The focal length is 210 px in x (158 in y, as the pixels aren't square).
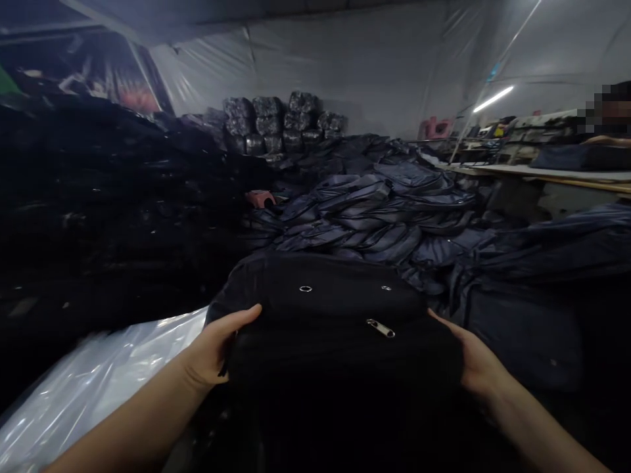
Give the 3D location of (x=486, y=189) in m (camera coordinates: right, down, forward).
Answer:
(1.820, -0.658, 2.198)

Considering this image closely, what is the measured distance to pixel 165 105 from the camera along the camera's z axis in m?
3.971

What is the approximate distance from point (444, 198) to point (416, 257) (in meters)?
0.501

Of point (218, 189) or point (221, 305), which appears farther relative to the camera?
point (218, 189)

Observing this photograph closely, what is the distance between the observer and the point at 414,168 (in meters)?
1.506

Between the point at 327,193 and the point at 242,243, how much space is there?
0.772 metres

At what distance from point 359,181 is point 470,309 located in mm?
1087

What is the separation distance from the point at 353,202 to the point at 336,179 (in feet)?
1.327

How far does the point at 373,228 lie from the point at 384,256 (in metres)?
0.262

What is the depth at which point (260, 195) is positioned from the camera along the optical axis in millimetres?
2462

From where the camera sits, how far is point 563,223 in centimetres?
74.6

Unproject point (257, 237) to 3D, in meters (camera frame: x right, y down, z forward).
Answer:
(-0.458, 0.009, 1.629)

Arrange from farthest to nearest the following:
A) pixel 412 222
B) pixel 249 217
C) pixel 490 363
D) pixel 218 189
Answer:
pixel 249 217
pixel 218 189
pixel 412 222
pixel 490 363

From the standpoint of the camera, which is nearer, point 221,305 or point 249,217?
point 221,305

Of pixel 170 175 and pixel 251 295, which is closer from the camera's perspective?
pixel 251 295

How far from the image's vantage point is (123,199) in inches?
47.53

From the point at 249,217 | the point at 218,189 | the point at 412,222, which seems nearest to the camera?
the point at 412,222

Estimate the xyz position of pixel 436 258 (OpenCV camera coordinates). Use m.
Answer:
(0.671, 0.159, 1.141)

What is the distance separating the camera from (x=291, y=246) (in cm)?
147.3

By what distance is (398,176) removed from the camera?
1359 mm

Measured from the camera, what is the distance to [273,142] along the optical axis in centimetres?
404.8

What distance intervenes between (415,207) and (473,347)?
1.115m

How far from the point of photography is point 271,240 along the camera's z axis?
5.499ft
